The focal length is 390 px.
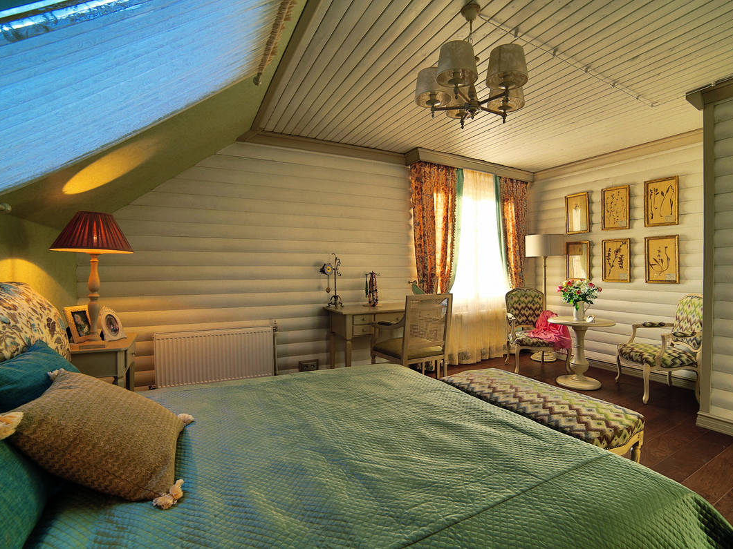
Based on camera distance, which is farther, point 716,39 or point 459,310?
point 459,310

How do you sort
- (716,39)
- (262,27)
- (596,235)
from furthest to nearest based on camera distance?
(596,235) > (716,39) > (262,27)

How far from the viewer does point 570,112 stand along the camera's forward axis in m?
3.41

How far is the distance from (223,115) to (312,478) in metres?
2.47

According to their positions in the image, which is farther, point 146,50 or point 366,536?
point 146,50

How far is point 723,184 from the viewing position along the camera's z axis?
2.88m

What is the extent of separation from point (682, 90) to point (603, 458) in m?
3.19

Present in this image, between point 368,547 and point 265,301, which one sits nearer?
point 368,547

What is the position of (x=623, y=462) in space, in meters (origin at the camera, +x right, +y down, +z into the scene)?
(0.84, 0.62, 1.24)

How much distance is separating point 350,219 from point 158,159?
2044mm

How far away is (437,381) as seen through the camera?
215 centimetres

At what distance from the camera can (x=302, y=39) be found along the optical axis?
230 cm

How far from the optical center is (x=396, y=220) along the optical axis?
4644mm

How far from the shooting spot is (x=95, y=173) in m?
2.19

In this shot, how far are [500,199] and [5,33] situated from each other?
5.27 meters

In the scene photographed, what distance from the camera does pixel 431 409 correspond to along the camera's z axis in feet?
5.55

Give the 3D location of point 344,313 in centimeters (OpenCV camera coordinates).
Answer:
(-21, 37, 368)

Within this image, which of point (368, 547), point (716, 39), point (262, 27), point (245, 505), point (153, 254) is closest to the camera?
point (368, 547)

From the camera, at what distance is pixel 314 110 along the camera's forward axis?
338cm

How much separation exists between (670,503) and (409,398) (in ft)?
3.30

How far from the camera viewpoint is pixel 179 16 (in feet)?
4.12

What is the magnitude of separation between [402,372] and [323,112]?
2.37 m

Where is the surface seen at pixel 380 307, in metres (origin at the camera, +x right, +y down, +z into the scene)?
(0.15, 0.35, 4.01)
